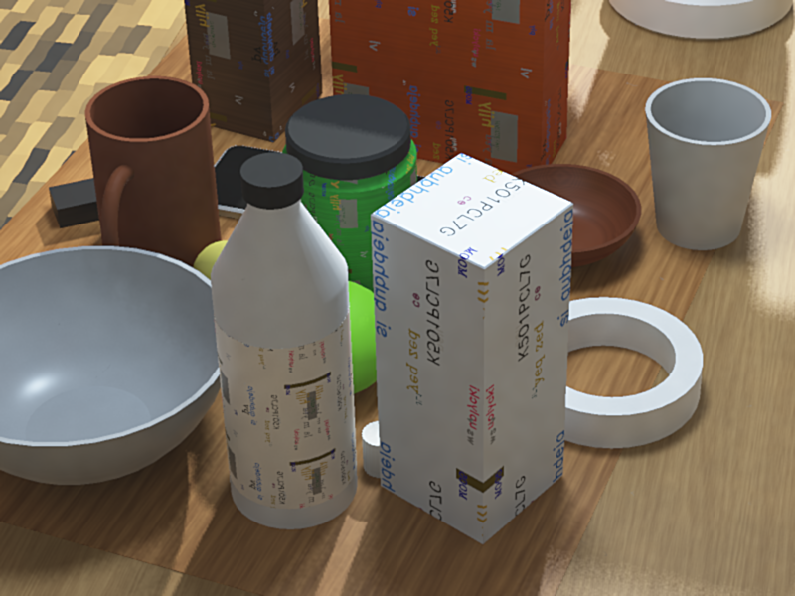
**Question:** 60 in: is the cup seen at [701, 171] farther than that from the camera? Reply YES or NO.
**Answer:** NO

**Question:** From where this photo was taken, how far away is the bottle seen at [284, 355]?
**Answer:** About 39.1 in

**Question:** What's the camera-distance offset of the spot at pixel [0, 305] beyond the box seen at [471, 343]?
**Answer:** About 6.8 in

